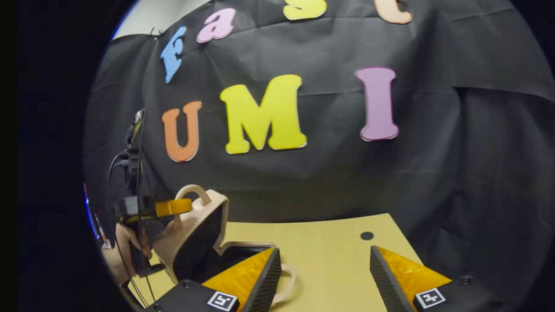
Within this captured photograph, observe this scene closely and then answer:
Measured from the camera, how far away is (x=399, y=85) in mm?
683

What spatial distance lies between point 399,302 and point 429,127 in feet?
2.855

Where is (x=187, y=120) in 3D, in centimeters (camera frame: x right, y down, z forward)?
(-43.2, -19.5, 91.8)

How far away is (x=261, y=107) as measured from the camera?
82.2 cm

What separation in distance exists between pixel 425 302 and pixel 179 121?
107.0 centimetres

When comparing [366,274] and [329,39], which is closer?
[366,274]

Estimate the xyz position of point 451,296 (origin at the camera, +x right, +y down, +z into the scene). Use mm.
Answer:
(71, 68, 45)

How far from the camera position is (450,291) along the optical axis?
4.8 centimetres

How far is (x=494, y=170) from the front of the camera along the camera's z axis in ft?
1.632

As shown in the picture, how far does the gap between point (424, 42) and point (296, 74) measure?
59.5 cm

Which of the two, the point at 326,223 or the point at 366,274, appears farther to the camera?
the point at 326,223

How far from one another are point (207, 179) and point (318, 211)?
1.771 feet

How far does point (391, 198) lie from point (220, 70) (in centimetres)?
96.3

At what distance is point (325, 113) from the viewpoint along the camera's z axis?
0.776 m

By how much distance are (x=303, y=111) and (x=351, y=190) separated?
412mm

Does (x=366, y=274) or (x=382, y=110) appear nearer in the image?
(x=366, y=274)

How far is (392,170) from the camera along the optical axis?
0.758 meters

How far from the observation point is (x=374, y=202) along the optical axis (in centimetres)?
80.0

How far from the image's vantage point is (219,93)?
84.8 cm

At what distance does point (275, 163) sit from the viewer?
853 mm

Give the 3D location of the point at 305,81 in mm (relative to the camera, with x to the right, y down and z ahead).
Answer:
(95, -334, 768)
